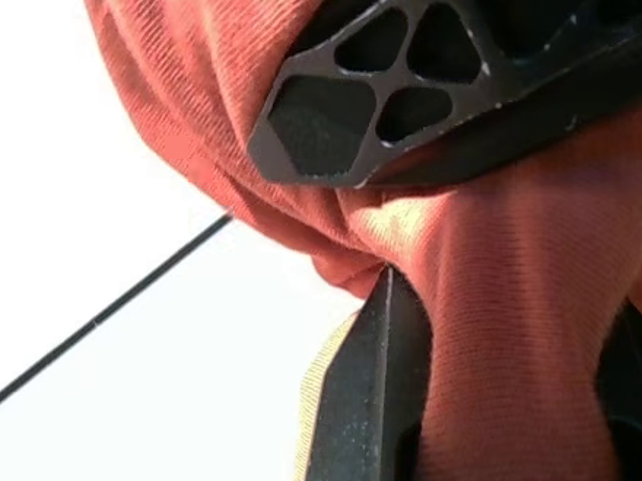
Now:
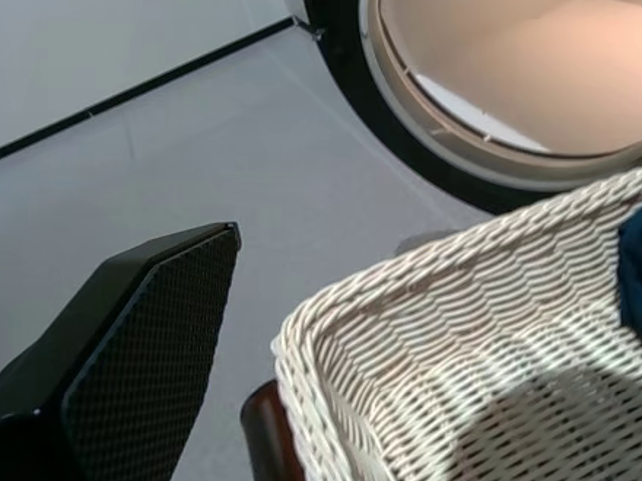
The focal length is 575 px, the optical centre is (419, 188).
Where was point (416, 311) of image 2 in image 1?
out of view
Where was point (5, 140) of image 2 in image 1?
[12, 374]
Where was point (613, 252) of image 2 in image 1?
out of view
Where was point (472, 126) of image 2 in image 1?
hidden
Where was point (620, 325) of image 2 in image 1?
out of view
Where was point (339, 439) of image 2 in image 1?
out of view
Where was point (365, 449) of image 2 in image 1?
out of view
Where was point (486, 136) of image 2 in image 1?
hidden
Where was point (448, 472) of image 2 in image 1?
out of view
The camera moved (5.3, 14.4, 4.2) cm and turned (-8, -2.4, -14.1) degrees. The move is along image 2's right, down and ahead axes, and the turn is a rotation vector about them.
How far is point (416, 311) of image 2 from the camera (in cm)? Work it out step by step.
In image 1: out of view, so can't triangulate
Depth by eye: about 28.2 cm
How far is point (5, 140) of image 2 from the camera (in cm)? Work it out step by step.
In image 1: (12, 374)
Lens distortion: too large to triangulate
Depth by eye: about 157.3 cm
